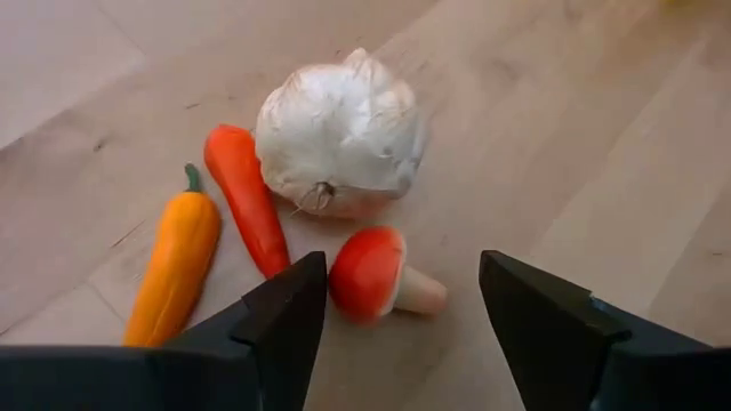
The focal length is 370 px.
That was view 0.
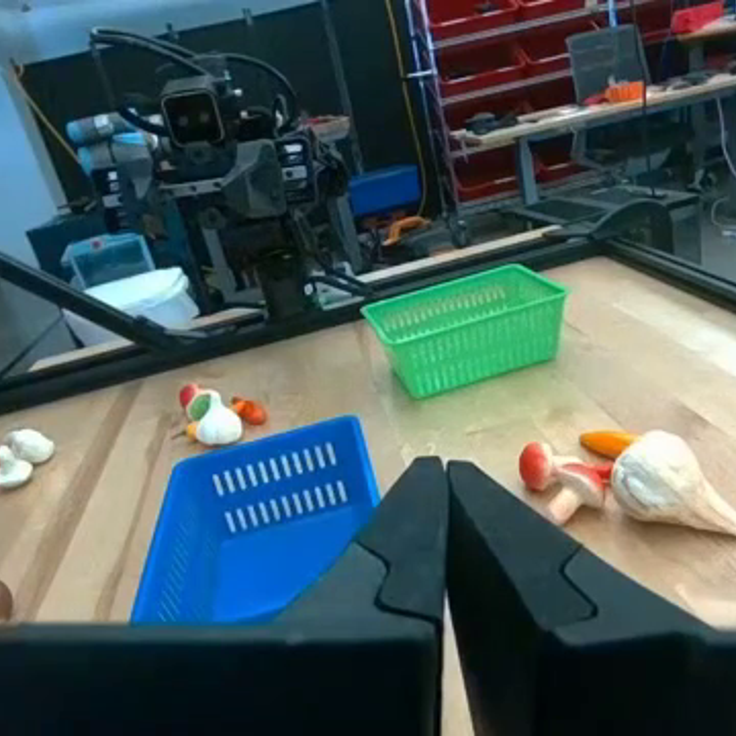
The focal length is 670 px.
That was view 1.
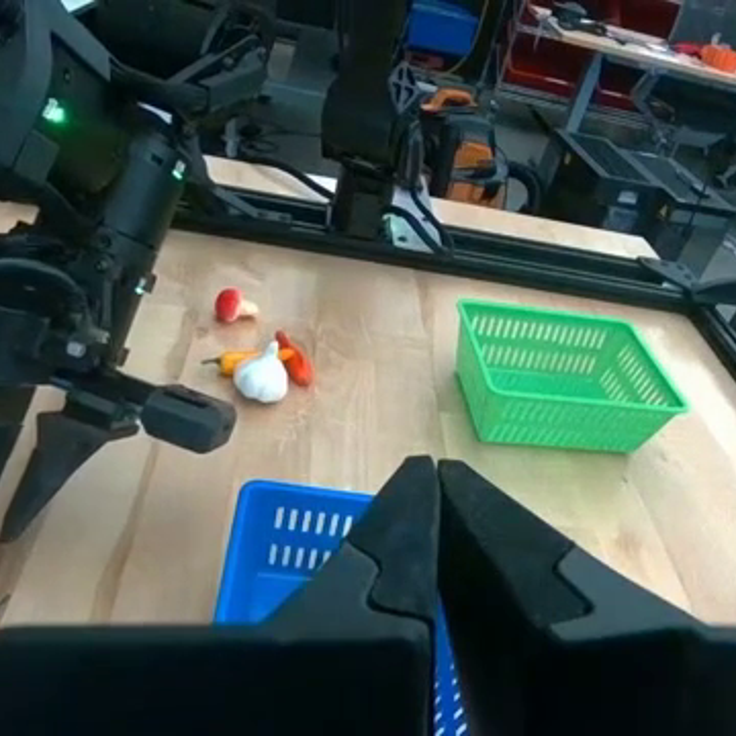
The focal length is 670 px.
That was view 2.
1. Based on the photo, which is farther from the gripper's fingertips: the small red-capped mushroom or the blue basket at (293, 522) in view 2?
small red-capped mushroom
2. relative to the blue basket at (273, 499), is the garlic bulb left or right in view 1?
right
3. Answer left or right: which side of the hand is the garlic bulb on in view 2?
left
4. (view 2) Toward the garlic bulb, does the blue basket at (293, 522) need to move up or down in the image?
up
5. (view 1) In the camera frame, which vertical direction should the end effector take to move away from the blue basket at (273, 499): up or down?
up
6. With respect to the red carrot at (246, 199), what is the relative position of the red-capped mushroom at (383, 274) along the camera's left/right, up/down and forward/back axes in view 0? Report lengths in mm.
right: 39; down: 20; back: 8
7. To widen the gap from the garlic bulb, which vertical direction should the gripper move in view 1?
up
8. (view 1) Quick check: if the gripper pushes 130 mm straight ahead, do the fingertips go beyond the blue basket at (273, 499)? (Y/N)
N
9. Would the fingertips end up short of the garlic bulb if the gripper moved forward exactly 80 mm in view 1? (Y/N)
Y
